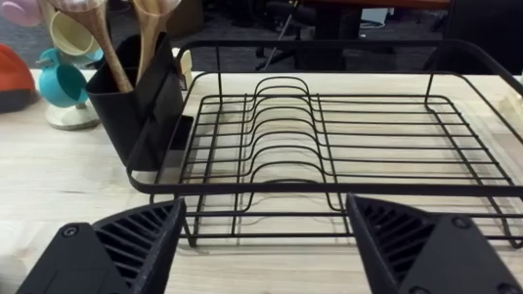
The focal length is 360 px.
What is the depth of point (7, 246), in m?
0.353
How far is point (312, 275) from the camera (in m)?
0.324
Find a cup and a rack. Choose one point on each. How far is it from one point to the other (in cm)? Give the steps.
Cup: pixel (63, 79), depth ≈ 46.7 cm
Rack: pixel (294, 143), depth ≈ 47.6 cm
Difference in the image plane ≈ 31.5 cm
Depth difference = 47.6 - 46.7 = 0.9 cm
Distance = sqrt(difference in the image plane^2 + depth difference^2) = sqrt(31.5^2 + 0.9^2) = 31.5 cm
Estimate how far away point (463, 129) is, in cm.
49.6
